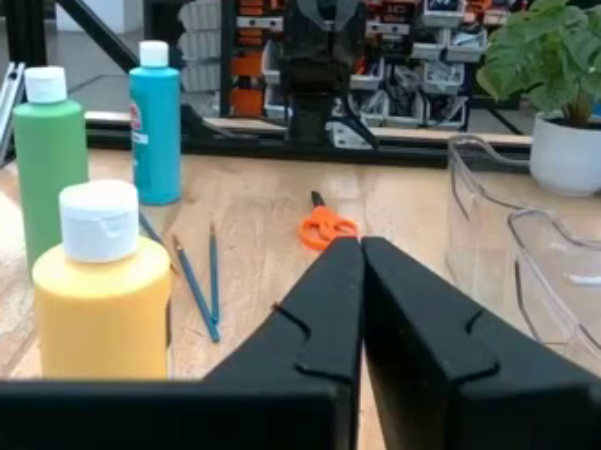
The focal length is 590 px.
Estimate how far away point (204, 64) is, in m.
2.97
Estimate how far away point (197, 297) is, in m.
0.44
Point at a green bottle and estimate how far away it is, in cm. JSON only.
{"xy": [51, 117], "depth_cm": 41.3}
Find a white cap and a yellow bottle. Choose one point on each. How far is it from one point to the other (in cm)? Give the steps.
White cap: at (97, 203), depth: about 21.2 cm
Yellow bottle: at (101, 274), depth: about 21.0 cm
Gap in the image plane: about 2.5 cm
Depth gap = 21.2 - 21.0 = 0.2 cm
Total distance = sqrt(gap in the image plane^2 + depth gap^2) = sqrt(2.5^2 + 0.2^2) = 2.5 cm
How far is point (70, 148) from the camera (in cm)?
42.8
